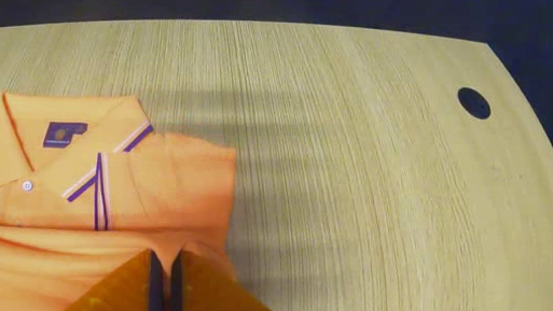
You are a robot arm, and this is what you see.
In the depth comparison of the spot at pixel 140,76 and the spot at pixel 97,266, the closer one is the spot at pixel 97,266.
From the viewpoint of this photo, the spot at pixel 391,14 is 395 mm away.
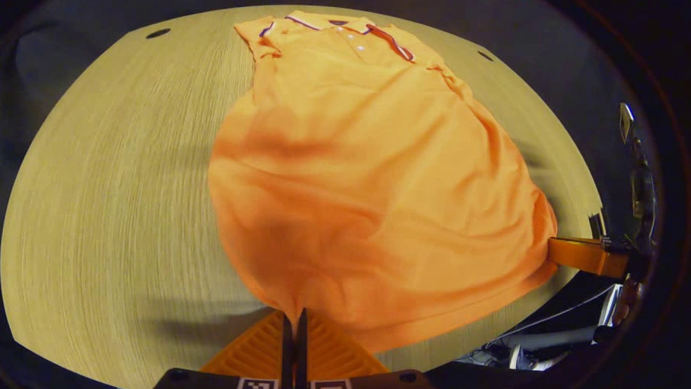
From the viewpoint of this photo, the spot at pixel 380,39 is 329 mm away.
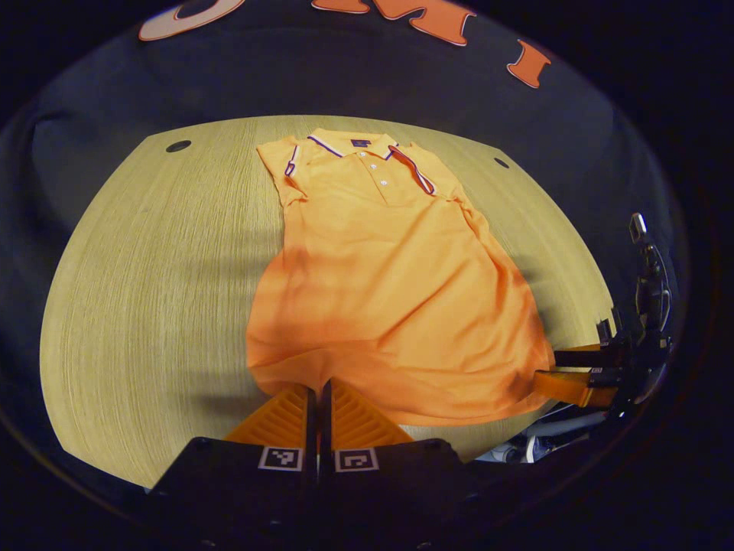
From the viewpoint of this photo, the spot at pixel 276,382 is 147 mm away.
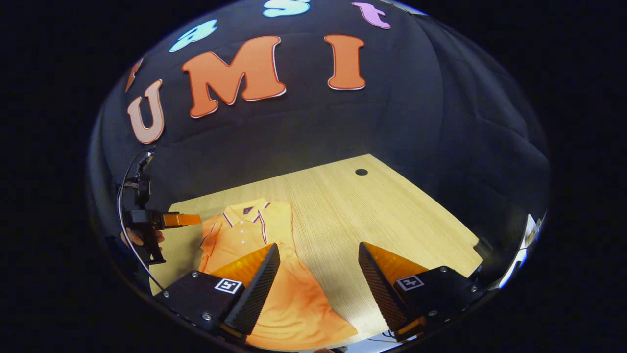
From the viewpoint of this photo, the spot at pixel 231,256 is 314 mm away.
